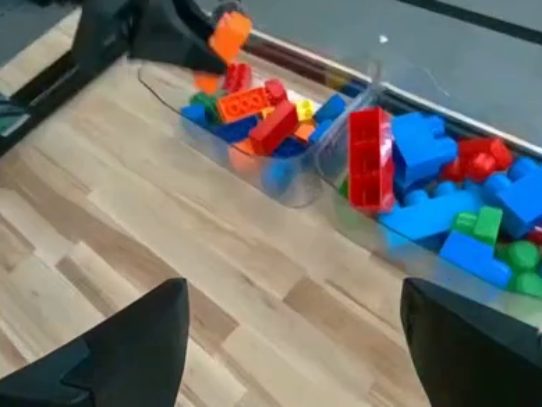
the blue block near <467, 252> distance (gripper tips):
13.0 inches.
the red block near <275, 128> approach depth from the fingertips:
17.0 inches.
